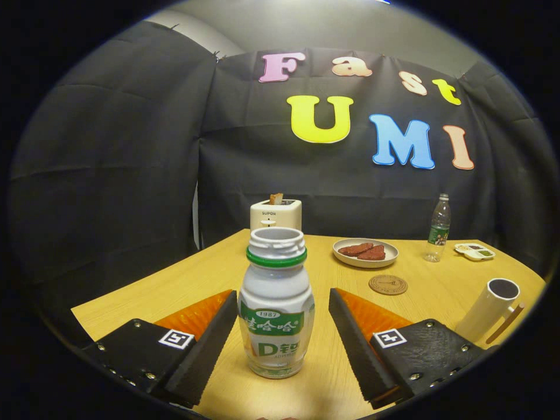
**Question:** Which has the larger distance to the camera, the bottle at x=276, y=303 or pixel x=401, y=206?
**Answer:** pixel x=401, y=206

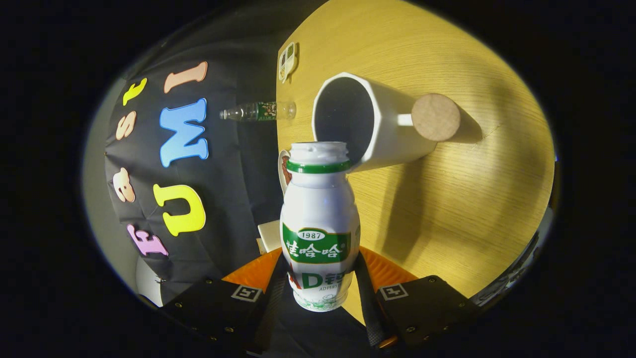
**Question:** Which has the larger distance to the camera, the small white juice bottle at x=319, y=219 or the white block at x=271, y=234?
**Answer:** white block

